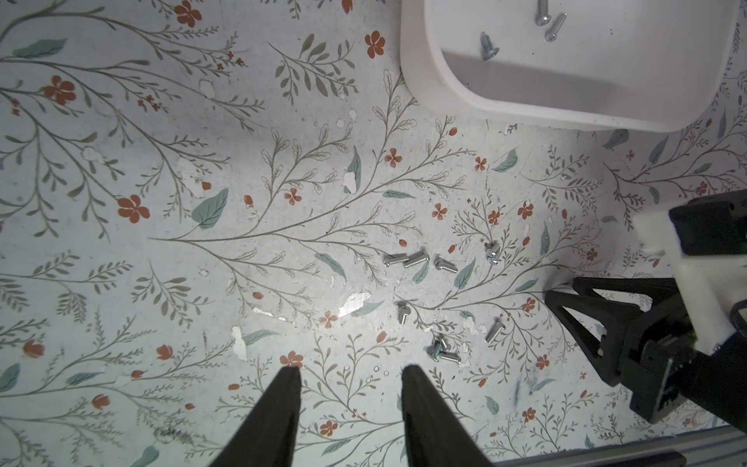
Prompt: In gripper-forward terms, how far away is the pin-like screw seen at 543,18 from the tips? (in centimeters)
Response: Approximately 19.6 cm.

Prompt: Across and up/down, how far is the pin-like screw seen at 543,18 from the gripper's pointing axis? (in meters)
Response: It's 0.150 m to the right and 0.136 m up in the gripper's frame.

